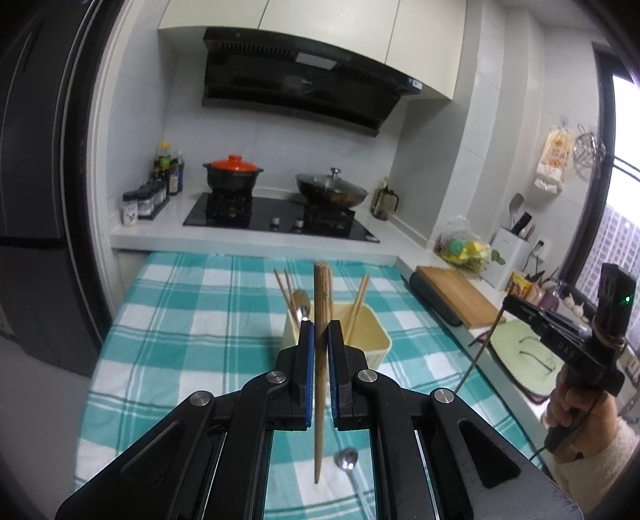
Question: Estimate the camera's range to the spot at pixel (202, 362).
A) 258mm
B) 618mm
C) 399mm
Answer: C

Question: Could you work out the distance between the spot at pixel (276, 392) and the spot at pixel (187, 253)?
A) 1799mm
B) 736mm
C) 1150mm
Answer: B

Question: Is distance camera to the spot at pixel (389, 306) smaller than 500mm?
A) No
B) Yes
Answer: A

